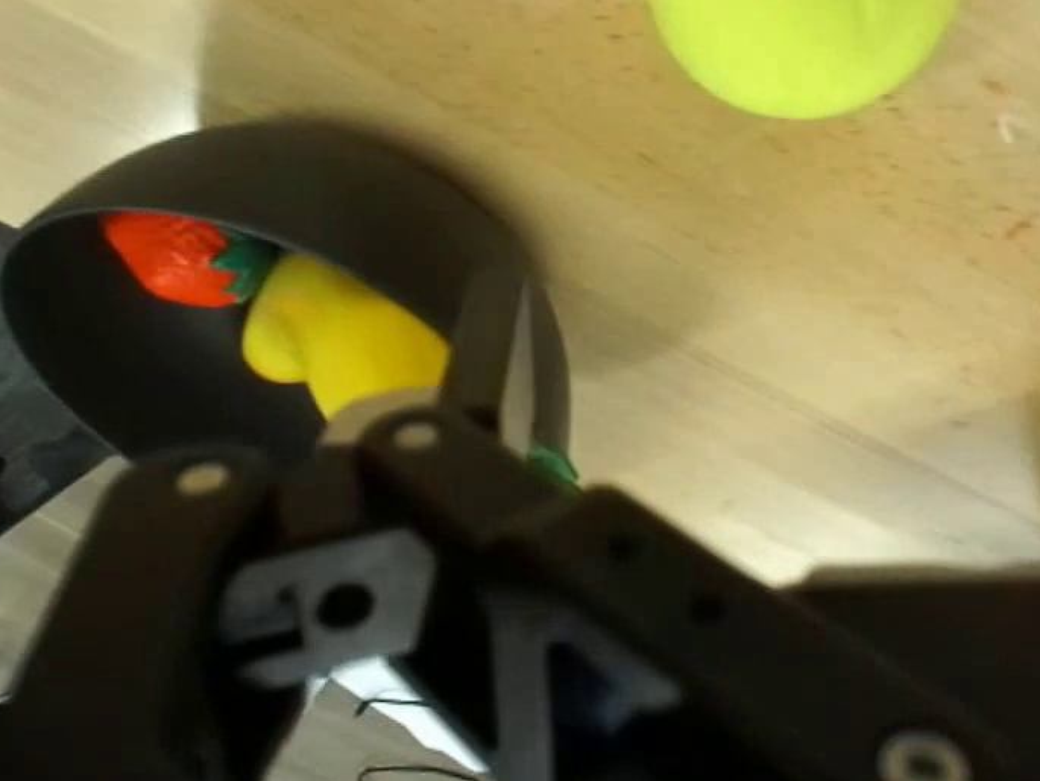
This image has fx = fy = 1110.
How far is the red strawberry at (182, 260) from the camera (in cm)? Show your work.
Actual span ≈ 4.5 cm
Endpoints: (107, 243), (262, 278)
Span in pixels = √((262 − 107)² + (278 − 243)²) = 159 px
Depth = focal length × actual span ÷ span in pixels = 1110 × 4.5 ÷ 159 = 31.4 cm
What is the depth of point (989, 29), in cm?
23.6
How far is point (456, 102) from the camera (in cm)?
29.5
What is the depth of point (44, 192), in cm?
37.9
